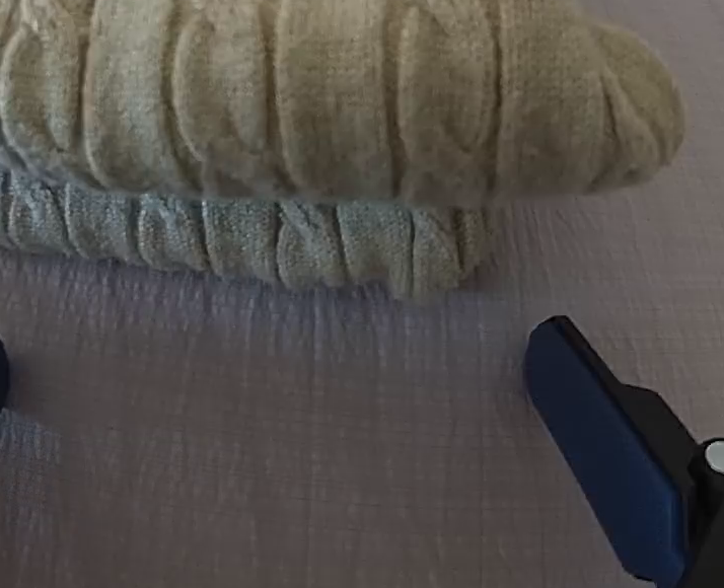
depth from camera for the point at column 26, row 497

Approximately 9.4 centimetres.

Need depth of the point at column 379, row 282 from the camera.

Close to 11.9 centimetres.

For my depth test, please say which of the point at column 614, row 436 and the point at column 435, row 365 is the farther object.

Farther: the point at column 435, row 365

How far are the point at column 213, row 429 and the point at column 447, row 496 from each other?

Roughly 4.2 centimetres.

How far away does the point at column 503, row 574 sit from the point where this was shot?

It's 10.0 centimetres away.

